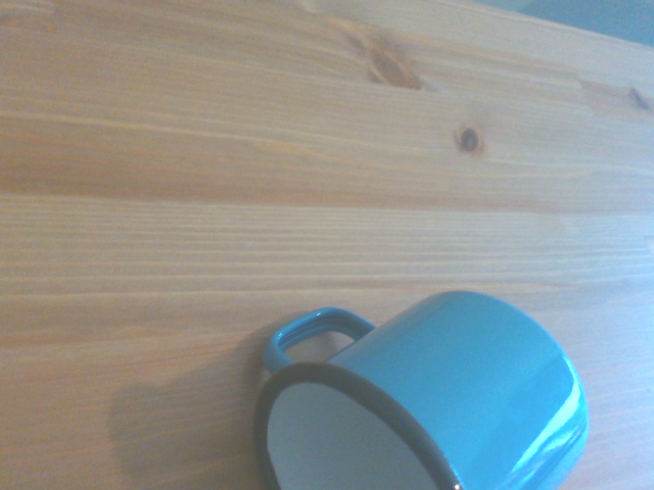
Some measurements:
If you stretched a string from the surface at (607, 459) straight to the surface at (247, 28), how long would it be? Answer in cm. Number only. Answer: 27.8
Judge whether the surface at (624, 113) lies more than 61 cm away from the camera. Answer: No.
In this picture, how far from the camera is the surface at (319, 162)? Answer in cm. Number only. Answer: 30.3
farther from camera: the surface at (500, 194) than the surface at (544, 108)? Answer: No.
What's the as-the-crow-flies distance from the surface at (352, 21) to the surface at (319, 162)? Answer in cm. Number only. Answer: 11.0
